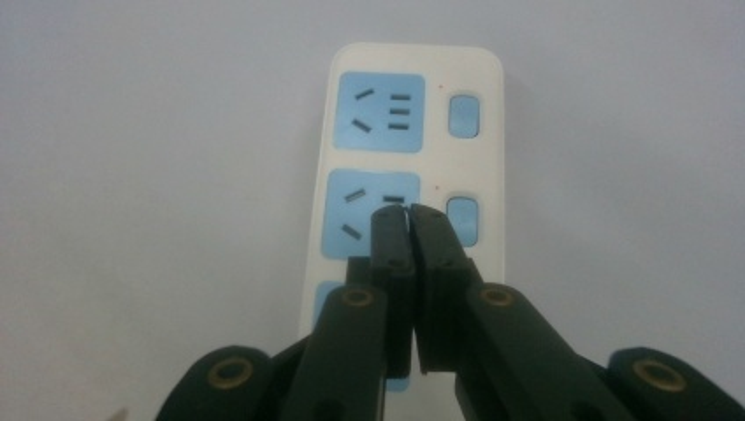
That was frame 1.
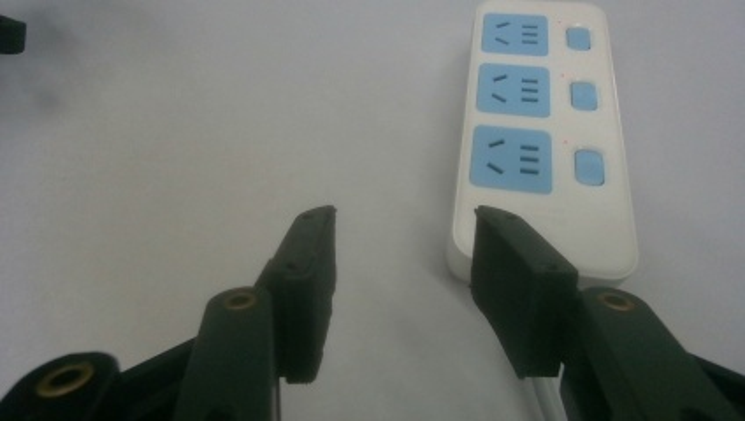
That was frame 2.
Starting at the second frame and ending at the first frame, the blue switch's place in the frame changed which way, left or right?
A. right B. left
B
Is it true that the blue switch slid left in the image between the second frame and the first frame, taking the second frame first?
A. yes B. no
A
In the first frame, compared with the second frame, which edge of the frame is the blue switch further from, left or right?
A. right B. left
A
